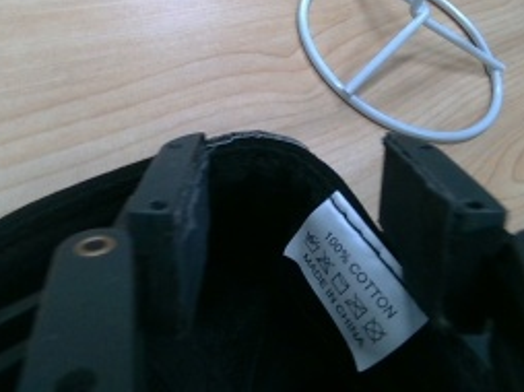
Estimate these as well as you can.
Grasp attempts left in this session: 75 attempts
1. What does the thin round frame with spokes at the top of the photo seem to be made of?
Pale-coated metal wire
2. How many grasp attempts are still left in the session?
75 attempts
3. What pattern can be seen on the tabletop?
The tabletop has a light brown wood-grain pattern.
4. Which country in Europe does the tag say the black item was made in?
The tag doesn't name a European country; it says the item was made in China.
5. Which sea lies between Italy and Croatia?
The Adriatic Sea lies between Italy and Croatia.
6. In the real world, how long is the white care label @ (353, 279) (cm)?
about 3.4 cm
